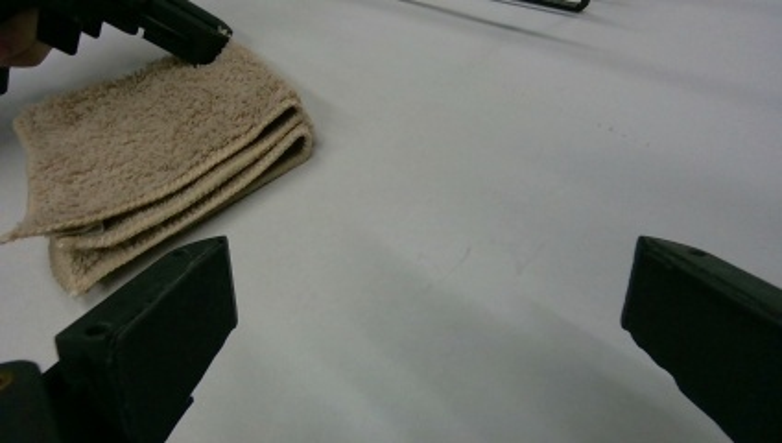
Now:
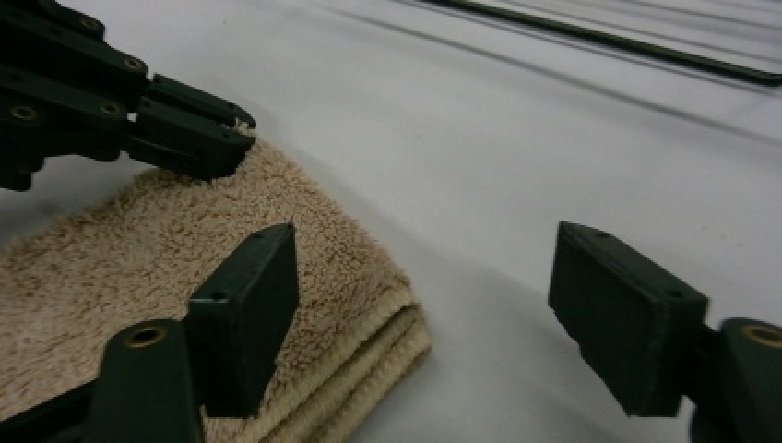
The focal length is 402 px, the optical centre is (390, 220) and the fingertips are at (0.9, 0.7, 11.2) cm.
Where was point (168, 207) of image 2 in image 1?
[166, 79]
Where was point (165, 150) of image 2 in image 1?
[166, 29]
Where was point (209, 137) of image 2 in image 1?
[196, 29]
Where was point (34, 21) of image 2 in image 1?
out of view
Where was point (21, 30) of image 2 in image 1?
out of view
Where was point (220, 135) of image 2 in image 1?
[204, 27]
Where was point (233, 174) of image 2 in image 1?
[212, 62]
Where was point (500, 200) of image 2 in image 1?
[383, 77]
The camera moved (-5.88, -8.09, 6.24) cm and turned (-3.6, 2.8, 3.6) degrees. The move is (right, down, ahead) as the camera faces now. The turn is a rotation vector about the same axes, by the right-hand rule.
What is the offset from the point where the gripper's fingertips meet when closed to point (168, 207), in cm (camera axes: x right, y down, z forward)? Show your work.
Match in image 1: (166, 79)
Lens distortion: small
With the camera's turn undone = (166, 79) rotated by (3.6, -2.8, -3.6) degrees = (124, 61)
Parallax in y = 61 − 207 = -146 px
Pixels from centre = 61 − 220 = -159 px
Depth = (focal length × move down − pixels from centre × move ahead) / parallax = (402 × (-8.09) − (-159) × 6.24) / (-146) = (-3252.18 − (-992.16)) / (-146) = -2260.02 / (-146) = 15.5 cm
Right of the camera = (x − centre x) × depth / focal length = (168 − 390) × 15.5 / 402 = -8.6 cm
Down from the camera = (y − centre y) × depth / focal length = (207 − 220) × 15.5 / 402 = -0.5 cm
Offset = (right, down, depth) − fingertips = (-8.6, -0.5, 15.5) − (0.9, 0.7, 11.2) = (-9.5, -1.2, 4.3) cm
Between the fingers? no
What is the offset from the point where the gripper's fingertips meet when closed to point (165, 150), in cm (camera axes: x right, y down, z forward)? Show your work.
Match in image 1: (166, 29)
Lens distortion: small
With the camera's turn undone = (166, 29) rotated by (3.6, -2.8, -3.6) degrees = (118, 7)
Parallax in y = 7 − 150 = -143 px
Pixels from centre = 7 − 220 = -213 px
Depth = (focal length × move down − pixels from centre × move ahead) / parallax = (402 × (-8.09) − (-213) × 6.24) / (-143) = (-3252.18 − (-1329.12)) / (-143) = -1923.06 / (-143) = 13.4 cm
Right of the camera = (x − centre x) × depth / focal length = (165 − 390) × 13.4 / 402 = -7.5 cm
Down from the camera = (y − centre y) × depth / focal length = (150 − 220) × 13.4 / 402 = -2.3 cm
Offset = (right, down, depth) − fingertips = (-7.5, -2.3, 13.4) − (0.9, 0.7, 11.2) = (-8.4, -3.0, 2.2) cm
Between the fingers? no
